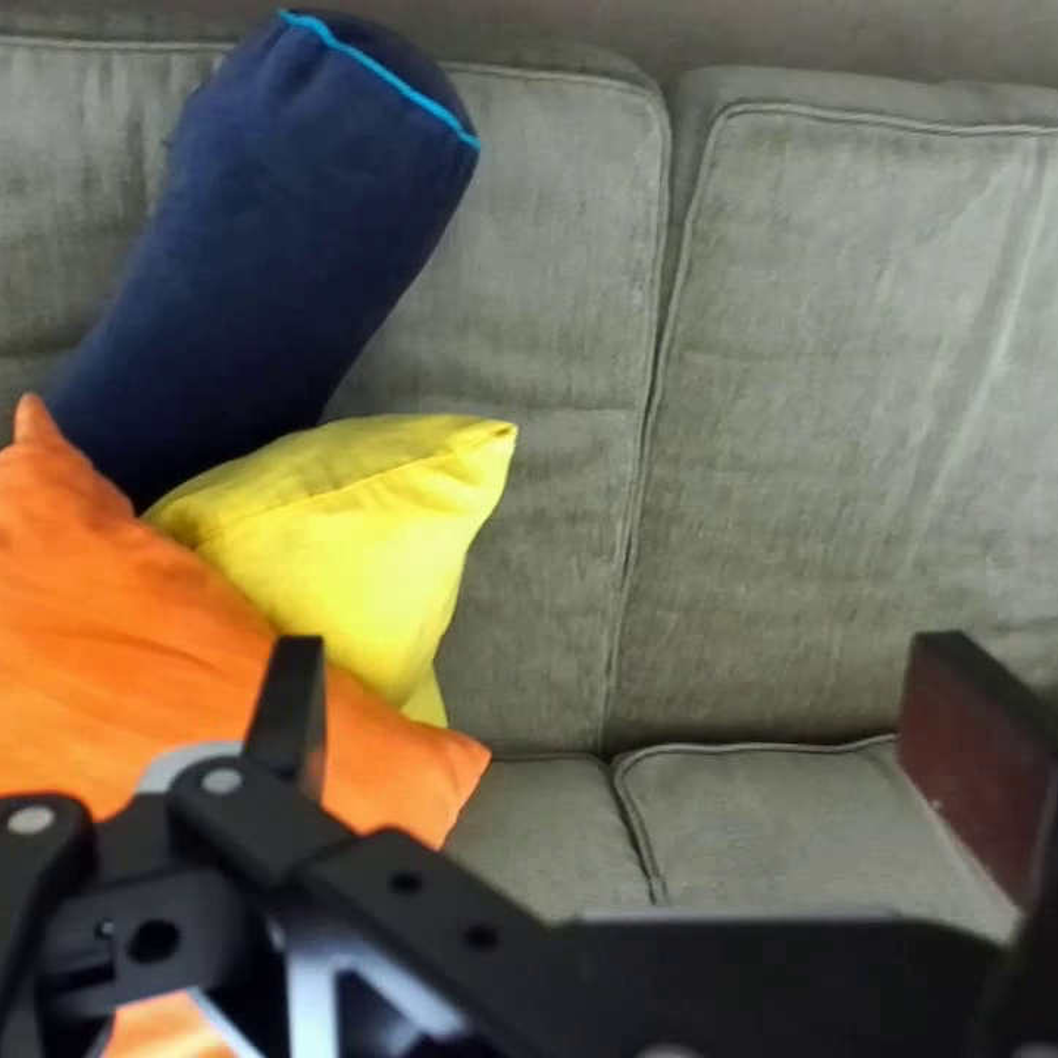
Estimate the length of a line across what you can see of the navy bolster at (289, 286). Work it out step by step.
True size ≈ 15.8 cm
Edge pixels: (158, 197), (367, 340)
Size in pixels = √((367 - 158)² + (340 - 197)²) = 253 px
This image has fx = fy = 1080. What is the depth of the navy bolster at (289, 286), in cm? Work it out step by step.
Depth = focal length · true size / size in pixels = 1080 · 15.8 / 253 = 67.4 cm
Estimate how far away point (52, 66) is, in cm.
73.6
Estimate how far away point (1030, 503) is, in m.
1.013
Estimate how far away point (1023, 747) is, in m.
0.130
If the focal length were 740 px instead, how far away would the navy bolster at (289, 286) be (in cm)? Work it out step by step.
Depth = focal length · true size / size in pixels = 740 · 15.8 / 253 = 46.2 cm
